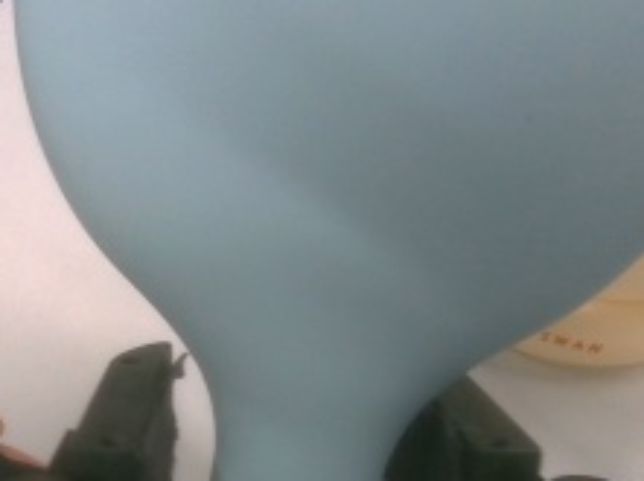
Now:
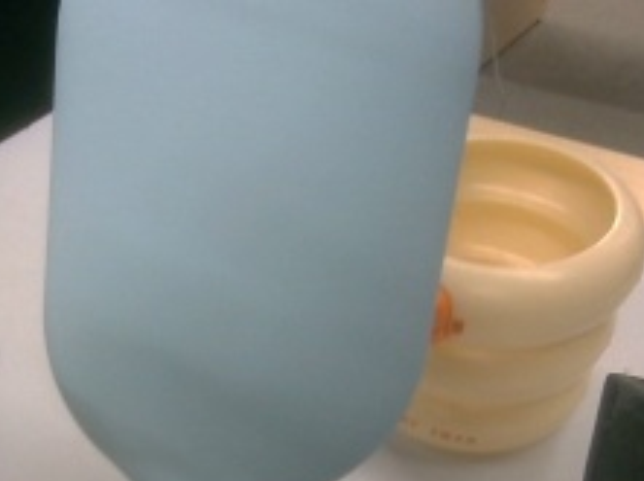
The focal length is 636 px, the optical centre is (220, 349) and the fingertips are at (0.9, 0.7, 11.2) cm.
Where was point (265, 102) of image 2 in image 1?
out of view
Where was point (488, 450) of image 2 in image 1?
[609, 363]
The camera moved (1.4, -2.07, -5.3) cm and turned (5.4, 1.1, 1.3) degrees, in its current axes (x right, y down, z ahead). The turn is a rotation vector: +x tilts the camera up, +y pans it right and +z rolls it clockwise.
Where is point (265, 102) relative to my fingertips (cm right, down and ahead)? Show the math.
In image 1: out of view, so can't triangulate
Depth ≈ 9.5 cm
Right of the camera = (x − centre x) × depth / focal length = (265 − 220) × 9.5 / 636 = 0.7 cm
Down from the camera = (y − centre y) × depth / focal length = (102 − 349) × 9.5 / 636 = -3.7 cm
Offset = (right, down, depth) − fingertips = (0.7, -3.7, 9.5) − (0.9, 0.7, 11.2) = (-0.2, -4.4, -1.7) cm
Between the fingers? no
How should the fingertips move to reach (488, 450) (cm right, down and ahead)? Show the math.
In image 1: (609, 363)
Lens distortion: small
With the camera's turn undone = (609, 363) rotated by (-5.4, -1.1, -1.3) degrees = (596, 414)
Shift in x = 596 − 488 = 108 px
Pixels from centre = 596 − 220 = 376 px
Depth = (focal length × move right − pixels from centre × move ahead) / shift = (636 × 1.4 − 376 × (-5.3)) / 108 = (890.4 − (-1992.8)) / 108 = 2883.2 / 108 = 26.7 cm
Right of the camera = (x − centre x) × depth / focal length = (488 − 220) × 26.7 / 636 = 11.3 cm
Down from the camera = (y − centre y) × depth / focal length = (450 − 349) × 26.7 / 636 = 4.2 cm
Offset = (right, down, depth) − fingertips = (11.3, 4.2, 26.7) − (0.9, 0.7, 11.2) = (10.4, 3.5, 15.5) cm
Between the fingers? no
